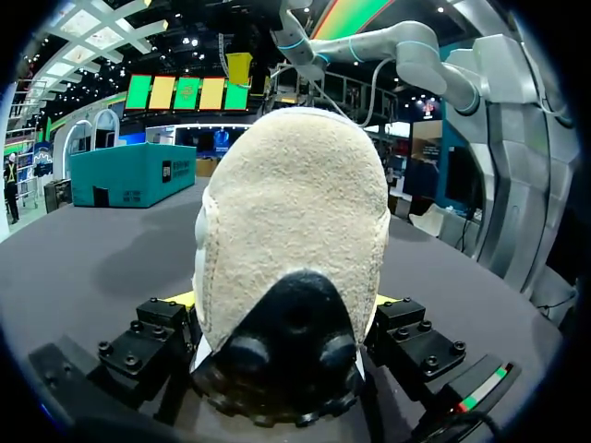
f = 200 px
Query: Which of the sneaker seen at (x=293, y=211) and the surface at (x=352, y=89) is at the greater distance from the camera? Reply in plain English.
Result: Of the sneaker seen at (x=293, y=211) and the surface at (x=352, y=89), the one farther from the camera is the surface at (x=352, y=89).
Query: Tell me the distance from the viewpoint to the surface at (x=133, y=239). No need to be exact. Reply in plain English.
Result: The estimated depth of the surface at (x=133, y=239) from the camera is 8 inches.
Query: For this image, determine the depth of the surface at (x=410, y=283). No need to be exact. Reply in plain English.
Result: The distance from the camera to the surface at (x=410, y=283) is 7 inches.
